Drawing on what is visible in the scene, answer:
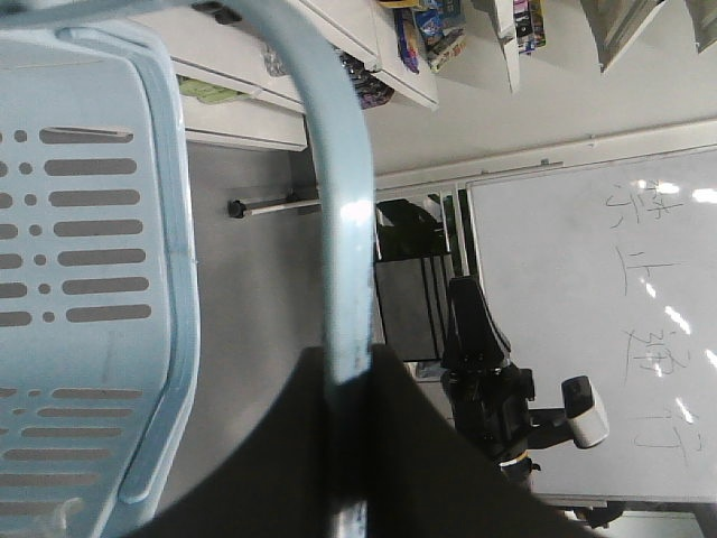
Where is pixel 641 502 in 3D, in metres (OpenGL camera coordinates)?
(1.015, -0.881, -1.897)

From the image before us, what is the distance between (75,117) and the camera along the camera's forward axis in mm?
275

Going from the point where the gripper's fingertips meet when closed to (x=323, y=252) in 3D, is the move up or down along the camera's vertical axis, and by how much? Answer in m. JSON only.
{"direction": "up", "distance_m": 0.029}

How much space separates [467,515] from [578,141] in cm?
200.6

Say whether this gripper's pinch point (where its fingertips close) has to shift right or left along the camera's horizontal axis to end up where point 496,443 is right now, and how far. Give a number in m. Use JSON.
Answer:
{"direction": "right", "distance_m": 0.124}

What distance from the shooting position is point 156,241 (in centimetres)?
29.7

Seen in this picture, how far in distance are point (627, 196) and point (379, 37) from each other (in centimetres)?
103.5

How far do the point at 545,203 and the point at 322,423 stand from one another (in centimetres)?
188.9

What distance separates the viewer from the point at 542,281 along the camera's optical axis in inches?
73.88

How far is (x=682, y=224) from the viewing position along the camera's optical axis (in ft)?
5.713

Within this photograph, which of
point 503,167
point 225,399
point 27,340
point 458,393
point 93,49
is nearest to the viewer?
point 93,49

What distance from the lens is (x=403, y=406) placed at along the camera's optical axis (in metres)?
0.090

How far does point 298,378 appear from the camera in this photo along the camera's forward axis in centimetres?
10.0

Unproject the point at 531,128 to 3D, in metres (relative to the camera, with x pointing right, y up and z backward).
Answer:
(0.677, 0.420, -2.005)

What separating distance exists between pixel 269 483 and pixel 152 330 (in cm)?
25.3

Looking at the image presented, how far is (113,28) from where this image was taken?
23.9 cm

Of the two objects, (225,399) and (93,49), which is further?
(225,399)

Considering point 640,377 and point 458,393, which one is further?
point 640,377

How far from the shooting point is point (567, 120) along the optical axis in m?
1.891

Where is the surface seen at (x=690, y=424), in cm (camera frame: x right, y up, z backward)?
(112.8, -58.4, -180.9)

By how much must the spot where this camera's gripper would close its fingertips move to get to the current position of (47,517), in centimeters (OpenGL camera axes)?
(-11.7, -7.8, -10.0)

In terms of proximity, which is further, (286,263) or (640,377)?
(286,263)

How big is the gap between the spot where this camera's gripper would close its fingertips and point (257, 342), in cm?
188.0

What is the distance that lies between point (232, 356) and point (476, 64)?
1.427 metres

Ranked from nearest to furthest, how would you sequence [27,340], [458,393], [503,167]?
[27,340]
[458,393]
[503,167]

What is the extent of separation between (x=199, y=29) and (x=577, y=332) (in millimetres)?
1501

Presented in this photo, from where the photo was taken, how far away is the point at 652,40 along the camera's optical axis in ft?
5.891
